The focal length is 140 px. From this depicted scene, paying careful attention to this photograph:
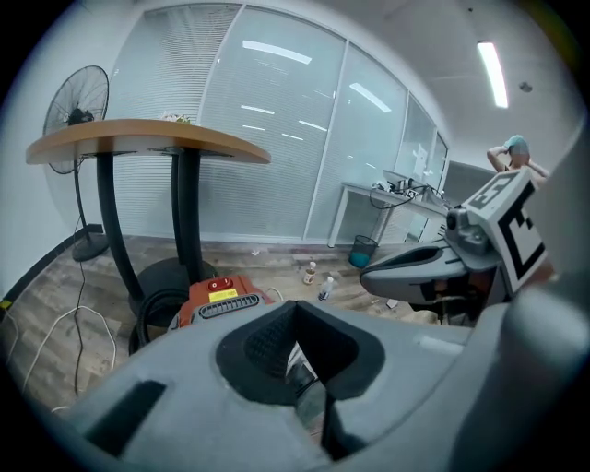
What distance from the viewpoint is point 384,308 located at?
84.4cm

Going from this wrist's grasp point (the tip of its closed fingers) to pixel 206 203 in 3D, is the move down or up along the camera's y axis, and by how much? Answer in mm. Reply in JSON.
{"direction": "up", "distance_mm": 308}

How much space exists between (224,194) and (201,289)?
1027 mm

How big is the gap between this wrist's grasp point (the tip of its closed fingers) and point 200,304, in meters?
0.248

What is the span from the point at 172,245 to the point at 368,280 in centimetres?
138.1

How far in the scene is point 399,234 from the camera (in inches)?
86.54

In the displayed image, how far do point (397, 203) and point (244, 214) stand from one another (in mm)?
1248

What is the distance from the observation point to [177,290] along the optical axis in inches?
23.48

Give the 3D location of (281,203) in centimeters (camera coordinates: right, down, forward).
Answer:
(-12.6, -28.0, 130.2)

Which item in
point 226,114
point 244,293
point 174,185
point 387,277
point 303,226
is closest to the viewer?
point 387,277

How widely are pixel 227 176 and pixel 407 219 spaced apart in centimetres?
282.3

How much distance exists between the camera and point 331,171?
51.46 inches

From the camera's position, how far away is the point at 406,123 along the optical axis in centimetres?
130.6

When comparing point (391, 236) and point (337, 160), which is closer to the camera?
point (337, 160)

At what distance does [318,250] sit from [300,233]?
0.264 m

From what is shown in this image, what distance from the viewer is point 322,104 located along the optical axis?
988mm

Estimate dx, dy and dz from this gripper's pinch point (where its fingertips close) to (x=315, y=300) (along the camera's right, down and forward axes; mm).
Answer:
(127, 384, 734)

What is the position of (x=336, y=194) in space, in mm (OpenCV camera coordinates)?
(456, -410, 1449)

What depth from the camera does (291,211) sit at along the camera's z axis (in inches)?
53.98

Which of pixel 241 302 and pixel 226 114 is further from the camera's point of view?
pixel 226 114

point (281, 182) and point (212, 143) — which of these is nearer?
point (212, 143)

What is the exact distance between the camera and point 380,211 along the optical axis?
5.785 ft

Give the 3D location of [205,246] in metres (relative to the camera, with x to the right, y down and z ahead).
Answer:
(-0.791, 0.123, 1.101)

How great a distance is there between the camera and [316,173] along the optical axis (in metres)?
1.280

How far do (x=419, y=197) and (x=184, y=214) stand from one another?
146.1 cm

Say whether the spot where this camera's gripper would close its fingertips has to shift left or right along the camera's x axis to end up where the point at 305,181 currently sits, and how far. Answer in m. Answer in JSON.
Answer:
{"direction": "right", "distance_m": 0.094}

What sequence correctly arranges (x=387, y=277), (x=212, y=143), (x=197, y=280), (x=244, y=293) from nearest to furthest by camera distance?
1. (x=387, y=277)
2. (x=212, y=143)
3. (x=244, y=293)
4. (x=197, y=280)
